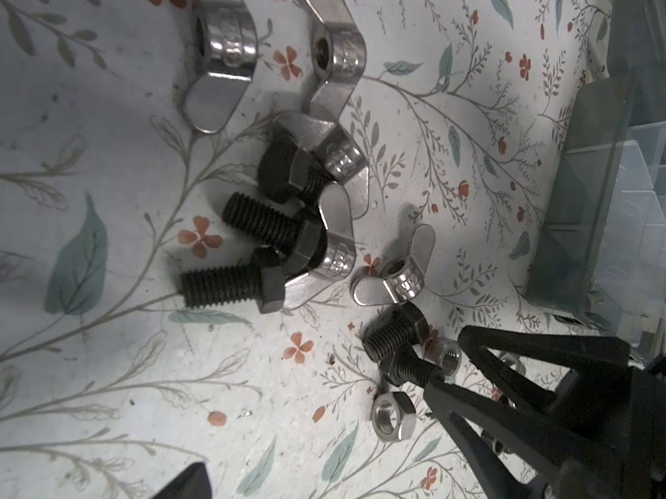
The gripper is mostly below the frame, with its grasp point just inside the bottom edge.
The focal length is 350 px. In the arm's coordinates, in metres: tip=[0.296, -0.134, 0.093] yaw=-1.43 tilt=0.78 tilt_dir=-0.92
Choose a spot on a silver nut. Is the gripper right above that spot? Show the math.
Silver nut: at (394, 413)
Spot straight below the gripper: (259, 389)
Error right in the picture ≈ 0.067 m
Error up in the picture ≈ -0.027 m
Picture right, in the arm's axes = (cos(yaw), sin(yaw)) = (cos(-1.43), sin(-1.43)) = (0.140, -0.990)
Picture up, in the arm's axes = (-sin(yaw), cos(yaw)) = (0.990, 0.140)
Move = error right · picture right + error up · picture up = 0.067 · (0.140, -0.990) + (-0.027) · (0.990, 0.140) = (-0.017, -0.070) m
Goal = tip + move = (0.296, -0.134) + (-0.017, -0.070) = (0.279, -0.204) m
Length of the move = √((-0.017)² + (-0.070)²) = 0.072 m
Lined up (within 0.02 m)? 0.072 ≥ 0.02, so no
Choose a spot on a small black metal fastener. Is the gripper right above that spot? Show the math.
Small black metal fastener: at (405, 330)
Spot straight below the gripper: (259, 389)
Error right in the picture ≈ 0.072 m
Error up in the picture ≈ 0.016 m
Picture right, in the arm's axes = (cos(yaw), sin(yaw)) = (cos(-1.43), sin(-1.43)) = (0.140, -0.990)
Picture up, in the arm's axes = (-sin(yaw), cos(yaw)) = (0.990, 0.140)
Move = error right · picture right + error up · picture up = 0.072 · (0.140, -0.990) + 0.016 · (0.990, 0.140) = (0.026, -0.069) m
Goal = tip + move = (0.296, -0.134) + (0.026, -0.069) = (0.322, -0.203) m
Length of the move = √(0.026² + (-0.069)²) = 0.074 m
Lined up (within 0.02 m)? 0.074 ≥ 0.02, so no
